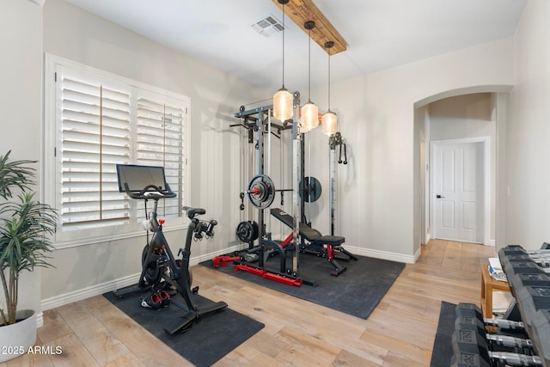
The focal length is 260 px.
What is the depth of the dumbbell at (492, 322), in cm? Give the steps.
Endpoints: (456, 306), (523, 330)
Physical size ≈ 34.6 cm
Size in the image = √((523 - 456)² + (330 - 306)²) = 71 px
Depth = focal length × physical size / size in the image = 260 × 34.6 / 71 = 126.7 cm
